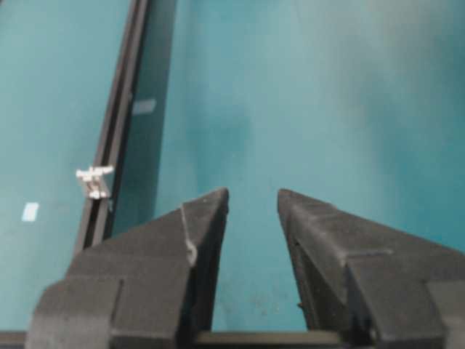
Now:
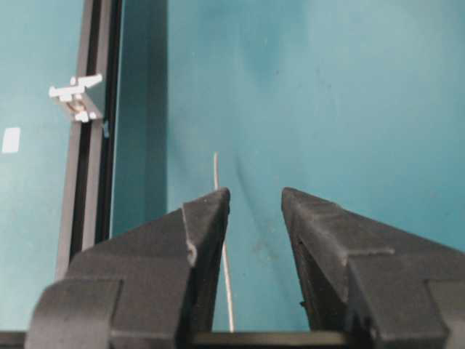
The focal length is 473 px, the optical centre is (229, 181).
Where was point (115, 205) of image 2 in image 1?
hidden
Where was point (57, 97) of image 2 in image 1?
[81, 177]
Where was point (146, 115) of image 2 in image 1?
[139, 202]
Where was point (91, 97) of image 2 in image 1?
[105, 180]
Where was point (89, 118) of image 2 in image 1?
[100, 196]
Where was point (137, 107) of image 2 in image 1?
[133, 196]
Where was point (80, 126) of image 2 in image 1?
[92, 201]
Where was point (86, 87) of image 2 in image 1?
[103, 172]
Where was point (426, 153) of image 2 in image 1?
hidden
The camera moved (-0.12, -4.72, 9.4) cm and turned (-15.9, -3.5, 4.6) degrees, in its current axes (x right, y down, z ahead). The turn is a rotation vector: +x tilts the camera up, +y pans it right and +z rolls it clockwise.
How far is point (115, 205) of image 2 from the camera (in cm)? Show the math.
In image 1: hidden, so can't triangulate
Estimated depth ≈ 28.6 cm
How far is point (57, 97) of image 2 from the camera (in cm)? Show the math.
In image 1: (81, 177)
Lens distortion: small
Corrected for the turn = (81, 177) rotated by (15.9, 3.5, -4.6) degrees = (102, 55)
Shift in x = 102 − 57 = 45 px
Pixels from centre = 102 − 229 = -127 px
Depth = (focal length × move right − pixels from centre × move ahead) / shift = (473 × (-0.12) − (-127) × 9.4) / 45 = (-56.76 − (-1193.8)) / 45 = 1137.04 / 45 = 25.3 cm
